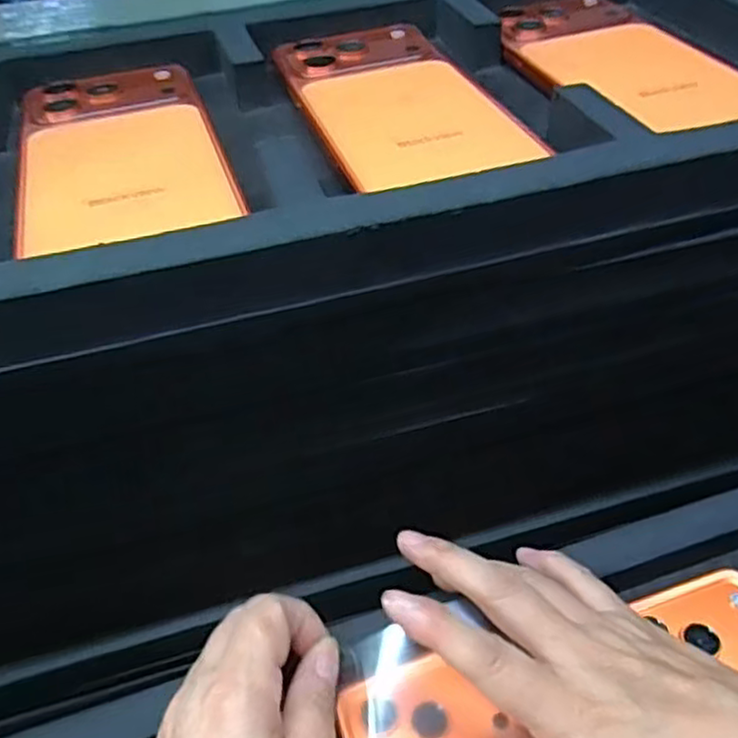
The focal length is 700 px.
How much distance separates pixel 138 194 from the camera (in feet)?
0.821

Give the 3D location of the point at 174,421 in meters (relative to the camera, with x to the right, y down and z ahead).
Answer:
(-0.083, 0.022, 0.300)

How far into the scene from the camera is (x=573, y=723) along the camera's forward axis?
0.776 feet

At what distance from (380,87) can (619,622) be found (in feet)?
0.796

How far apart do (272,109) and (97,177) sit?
0.298 ft

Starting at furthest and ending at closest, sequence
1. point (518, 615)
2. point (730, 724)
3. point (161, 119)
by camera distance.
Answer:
point (161, 119) > point (518, 615) > point (730, 724)

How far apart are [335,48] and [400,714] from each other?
0.987 feet

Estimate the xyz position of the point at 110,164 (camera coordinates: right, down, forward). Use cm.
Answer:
(-9.9, -7.8, 26.7)

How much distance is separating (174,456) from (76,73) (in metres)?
0.186

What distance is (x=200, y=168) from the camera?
10.28 inches

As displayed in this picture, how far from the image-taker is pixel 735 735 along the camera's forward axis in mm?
228

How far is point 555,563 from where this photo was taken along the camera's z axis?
0.308m

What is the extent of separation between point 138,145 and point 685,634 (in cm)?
31.1

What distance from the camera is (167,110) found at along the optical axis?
299 millimetres

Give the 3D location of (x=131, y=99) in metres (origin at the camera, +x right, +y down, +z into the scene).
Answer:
(-0.106, -0.120, 0.311)

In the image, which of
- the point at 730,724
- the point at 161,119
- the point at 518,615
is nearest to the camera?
the point at 730,724

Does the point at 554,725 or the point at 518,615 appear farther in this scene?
the point at 518,615

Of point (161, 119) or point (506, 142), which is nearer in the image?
point (506, 142)

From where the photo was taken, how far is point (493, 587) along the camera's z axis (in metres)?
0.272

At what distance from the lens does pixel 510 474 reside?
318mm

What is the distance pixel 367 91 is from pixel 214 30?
9.3 centimetres

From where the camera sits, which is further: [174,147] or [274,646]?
[174,147]

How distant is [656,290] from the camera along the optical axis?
0.283 m
